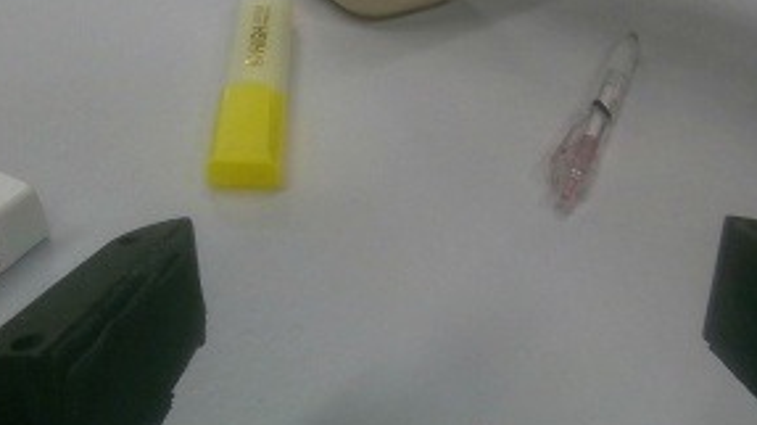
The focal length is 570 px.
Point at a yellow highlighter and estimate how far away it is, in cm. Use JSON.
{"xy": [243, 151], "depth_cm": 18.5}
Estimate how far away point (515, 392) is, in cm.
15.3
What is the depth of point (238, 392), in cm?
14.2
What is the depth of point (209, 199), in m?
0.185
